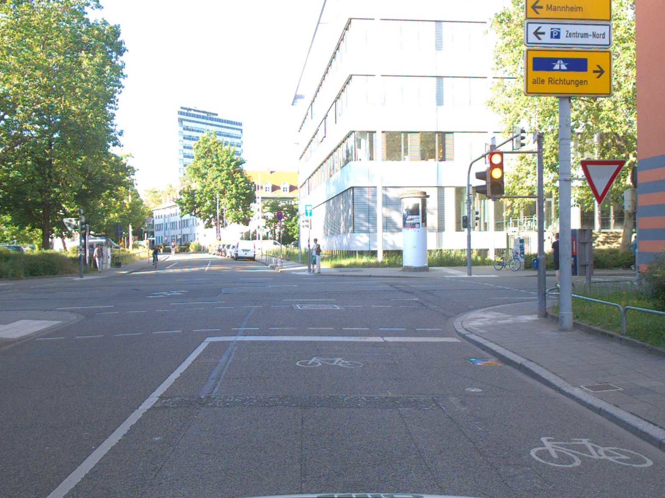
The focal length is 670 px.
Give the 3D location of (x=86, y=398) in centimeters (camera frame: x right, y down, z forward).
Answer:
(-261, 152, 716)

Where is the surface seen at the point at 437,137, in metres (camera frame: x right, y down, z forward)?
(7.53, -7.64, 47.92)

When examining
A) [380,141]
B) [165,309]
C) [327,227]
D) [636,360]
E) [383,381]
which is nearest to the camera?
[383,381]

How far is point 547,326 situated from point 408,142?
137 ft

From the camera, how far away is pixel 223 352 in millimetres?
9701

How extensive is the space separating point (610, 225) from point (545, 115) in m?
20.5

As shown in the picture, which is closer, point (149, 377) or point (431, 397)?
point (431, 397)

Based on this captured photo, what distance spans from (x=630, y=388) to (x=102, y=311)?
1317cm

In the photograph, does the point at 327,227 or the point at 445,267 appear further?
the point at 327,227

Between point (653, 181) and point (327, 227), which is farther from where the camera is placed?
point (327, 227)

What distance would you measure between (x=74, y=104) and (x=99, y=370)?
86.8 feet

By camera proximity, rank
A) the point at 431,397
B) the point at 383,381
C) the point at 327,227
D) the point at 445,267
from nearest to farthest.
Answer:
1. the point at 431,397
2. the point at 383,381
3. the point at 445,267
4. the point at 327,227

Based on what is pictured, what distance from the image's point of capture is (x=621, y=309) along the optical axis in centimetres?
1158

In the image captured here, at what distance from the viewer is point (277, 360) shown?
9.03 m

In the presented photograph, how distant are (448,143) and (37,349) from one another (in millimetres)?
40220

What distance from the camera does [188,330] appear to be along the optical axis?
12.3 meters

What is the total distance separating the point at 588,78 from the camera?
36.5ft

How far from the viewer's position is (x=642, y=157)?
17103 millimetres

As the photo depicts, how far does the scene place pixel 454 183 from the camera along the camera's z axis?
157 ft

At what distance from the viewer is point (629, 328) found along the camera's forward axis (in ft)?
32.9

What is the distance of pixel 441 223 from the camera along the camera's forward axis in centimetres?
4788

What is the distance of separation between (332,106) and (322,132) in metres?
7.78

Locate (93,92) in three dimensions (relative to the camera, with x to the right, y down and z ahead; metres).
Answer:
(-11.73, -7.32, 32.90)
